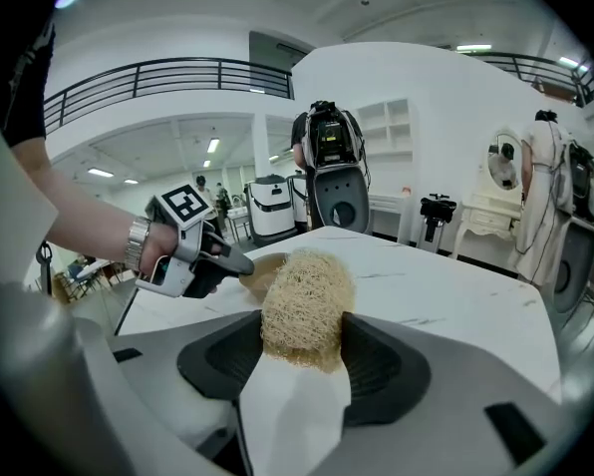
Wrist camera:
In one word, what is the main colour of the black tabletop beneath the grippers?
White
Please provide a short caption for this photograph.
A gripper holds a fibrous, loofah-like scrubber over a table.
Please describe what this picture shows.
In a large indoor room with an upper railing, a gripper holds a beige, fibrous object above a table while a second hand-held gripper reaches in from the left and other people stand in the background.
how far is it the spot at pixel (383, 128) to the spot at pixel (305, 97)
Answer in centimeters. Round it. Write numbers in words.
One hundred ninety-seven centimetres
